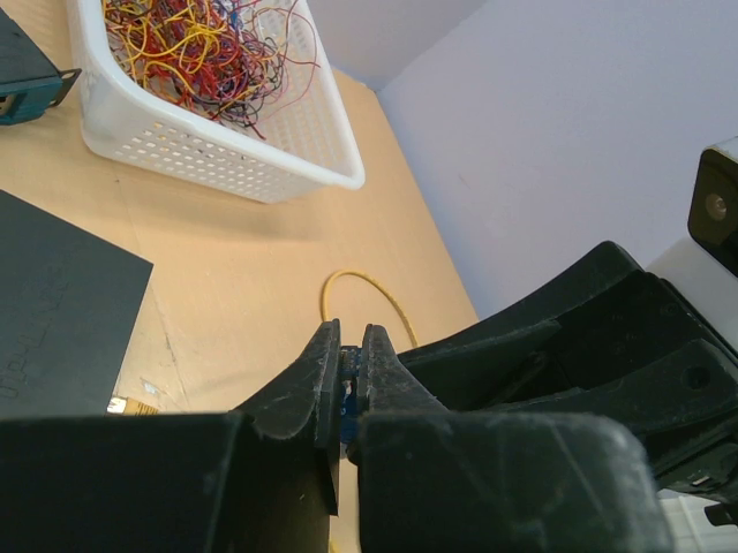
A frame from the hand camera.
The camera sees the point at (35, 118) at a depth of 32cm.
In this photo, of the point at (501, 271) and the point at (375, 278), the more distant one is the point at (501, 271).
The depth at the point at (247, 112) is 50cm.
